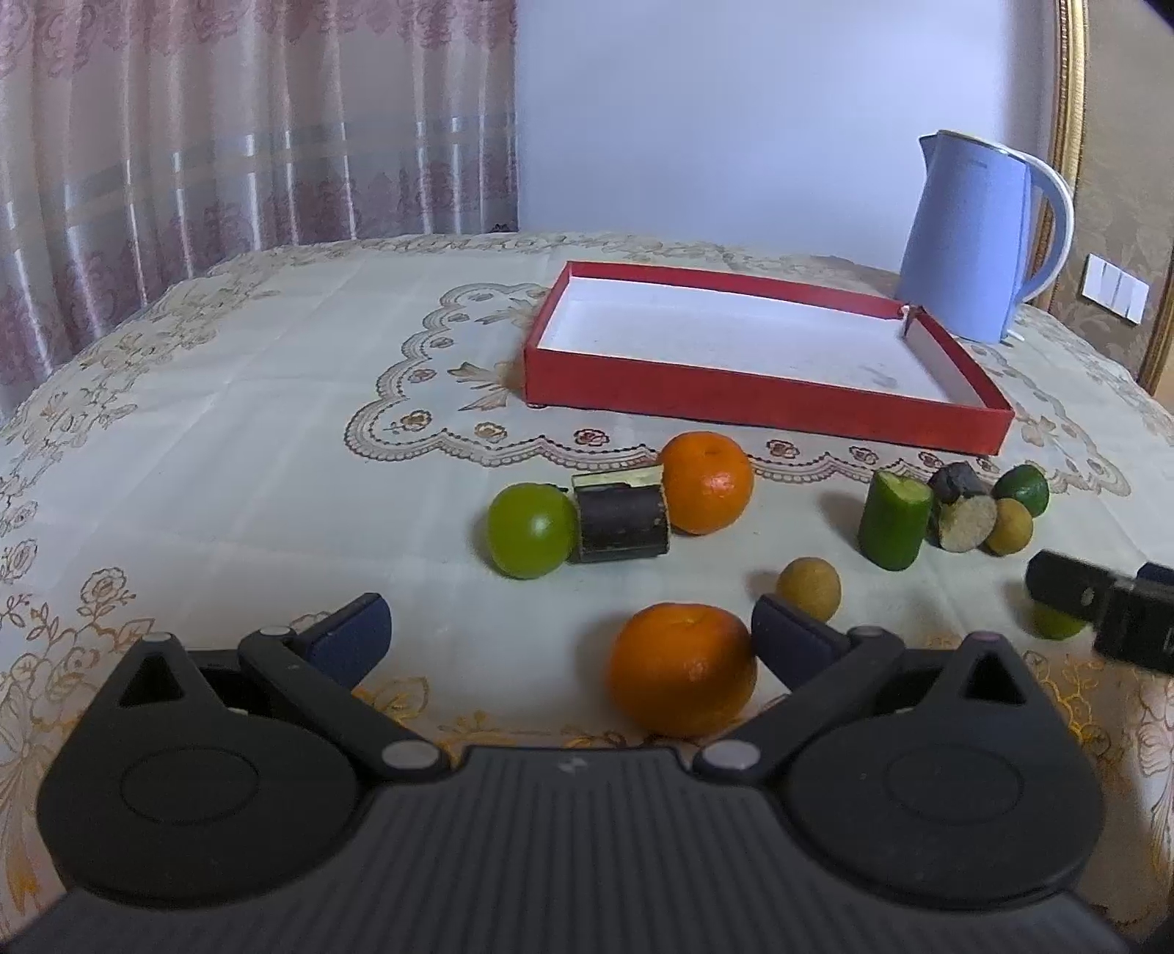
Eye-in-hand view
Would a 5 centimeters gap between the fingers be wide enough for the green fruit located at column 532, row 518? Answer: yes
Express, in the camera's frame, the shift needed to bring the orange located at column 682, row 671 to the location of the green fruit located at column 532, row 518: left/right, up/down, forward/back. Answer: left by 4.2 centimeters, then up by 3.5 centimeters, then forward by 5.5 centimeters
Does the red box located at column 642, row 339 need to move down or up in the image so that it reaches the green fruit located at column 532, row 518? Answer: down
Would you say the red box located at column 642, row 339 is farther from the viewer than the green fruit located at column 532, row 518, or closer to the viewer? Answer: farther
